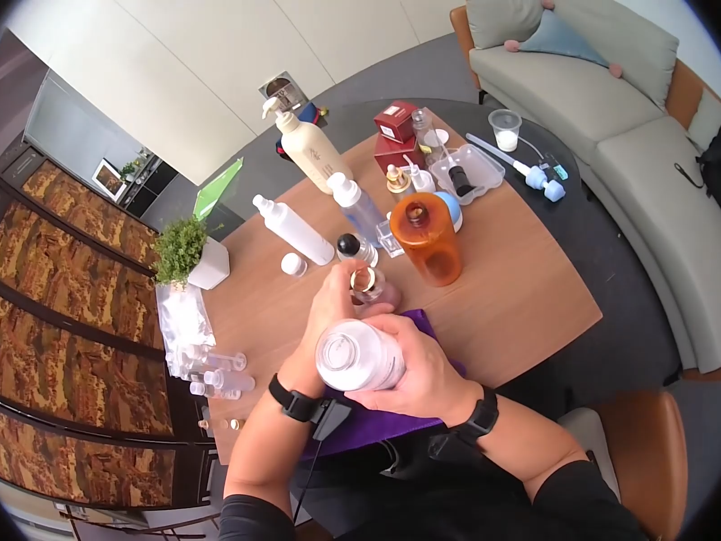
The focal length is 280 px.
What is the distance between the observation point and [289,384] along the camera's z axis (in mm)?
309

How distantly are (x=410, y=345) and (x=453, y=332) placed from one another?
0.132m

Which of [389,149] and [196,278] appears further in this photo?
[196,278]

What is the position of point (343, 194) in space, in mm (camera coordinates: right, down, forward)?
(-22, -100, 358)

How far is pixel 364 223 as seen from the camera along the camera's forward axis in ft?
1.381

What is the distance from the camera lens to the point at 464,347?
34.4 cm

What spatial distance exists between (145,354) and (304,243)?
1.294m

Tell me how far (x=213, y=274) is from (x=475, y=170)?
61.0 centimetres

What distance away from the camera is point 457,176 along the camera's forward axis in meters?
0.417

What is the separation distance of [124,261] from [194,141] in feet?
4.733

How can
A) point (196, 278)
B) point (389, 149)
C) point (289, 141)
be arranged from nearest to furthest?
point (289, 141) < point (389, 149) < point (196, 278)

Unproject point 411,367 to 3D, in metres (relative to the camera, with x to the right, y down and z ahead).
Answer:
(0.050, 0.093, 0.252)

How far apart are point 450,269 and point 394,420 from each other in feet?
0.756

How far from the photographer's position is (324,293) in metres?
0.338

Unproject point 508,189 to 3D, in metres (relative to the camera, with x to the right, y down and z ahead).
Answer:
(0.247, -0.133, 0.401)

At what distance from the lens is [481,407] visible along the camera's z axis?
0.850 ft

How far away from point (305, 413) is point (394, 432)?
131 mm

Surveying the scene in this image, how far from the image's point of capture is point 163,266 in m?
0.495

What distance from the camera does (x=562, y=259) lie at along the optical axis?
32.0cm

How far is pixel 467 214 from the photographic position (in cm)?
41.7

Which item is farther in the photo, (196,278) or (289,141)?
(196,278)

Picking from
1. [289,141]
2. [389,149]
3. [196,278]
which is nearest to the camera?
[289,141]
